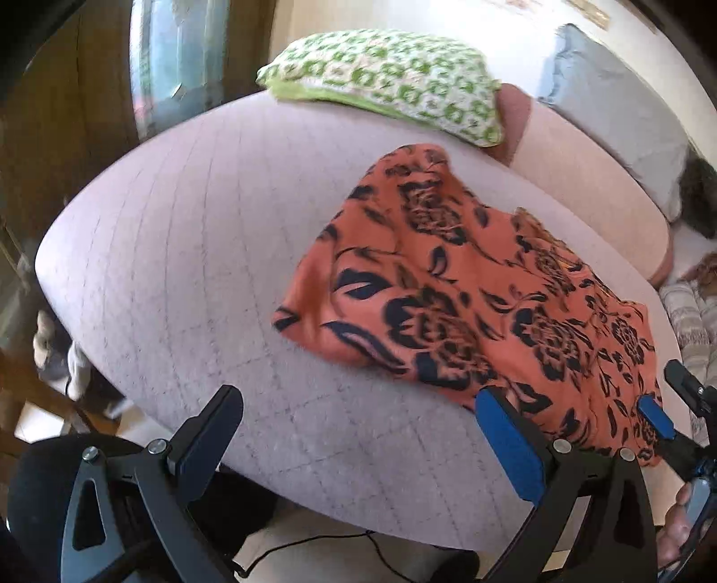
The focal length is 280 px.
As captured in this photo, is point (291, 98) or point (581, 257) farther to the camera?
point (291, 98)

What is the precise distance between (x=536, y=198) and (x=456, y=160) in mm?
194

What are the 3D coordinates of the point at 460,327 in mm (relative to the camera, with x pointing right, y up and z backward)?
(64, -15, -165)

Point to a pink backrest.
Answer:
[592, 189]

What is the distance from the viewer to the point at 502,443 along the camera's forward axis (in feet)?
0.256

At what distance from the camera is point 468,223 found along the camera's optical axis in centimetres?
24.4

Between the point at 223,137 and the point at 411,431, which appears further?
the point at 223,137

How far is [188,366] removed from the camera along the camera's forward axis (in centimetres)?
15.6

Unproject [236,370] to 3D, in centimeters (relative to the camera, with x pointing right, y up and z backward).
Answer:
(-8.0, -4.3, -16.2)

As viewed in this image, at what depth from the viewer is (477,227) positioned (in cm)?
24.8

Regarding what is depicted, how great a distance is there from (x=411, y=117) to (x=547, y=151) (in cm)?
37.0

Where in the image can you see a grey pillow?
(614, 108)

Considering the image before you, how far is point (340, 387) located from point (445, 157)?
258 millimetres

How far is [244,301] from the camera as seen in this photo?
189 millimetres

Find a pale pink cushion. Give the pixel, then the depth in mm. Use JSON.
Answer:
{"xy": [179, 251], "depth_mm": 202}

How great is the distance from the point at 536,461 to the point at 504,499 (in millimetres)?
140

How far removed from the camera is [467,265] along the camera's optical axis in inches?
8.02

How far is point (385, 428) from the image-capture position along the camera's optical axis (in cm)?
16.0

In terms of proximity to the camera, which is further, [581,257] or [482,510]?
[581,257]

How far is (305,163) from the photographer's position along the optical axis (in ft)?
1.012
